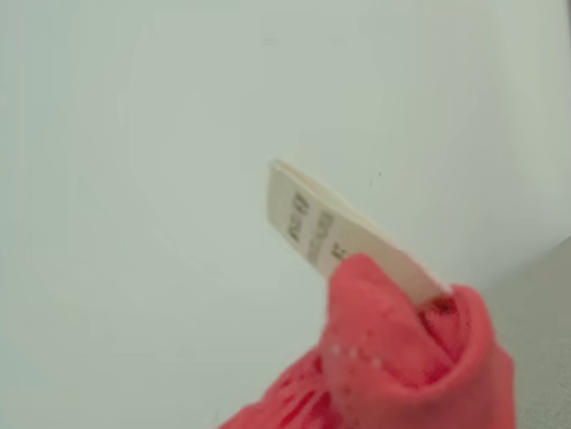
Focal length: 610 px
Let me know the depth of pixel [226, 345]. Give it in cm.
68.0 cm.

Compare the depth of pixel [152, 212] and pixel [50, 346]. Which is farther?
Pixel [152, 212].

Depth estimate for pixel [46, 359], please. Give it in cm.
54.3 cm.

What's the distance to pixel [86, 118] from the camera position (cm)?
59.7 cm.

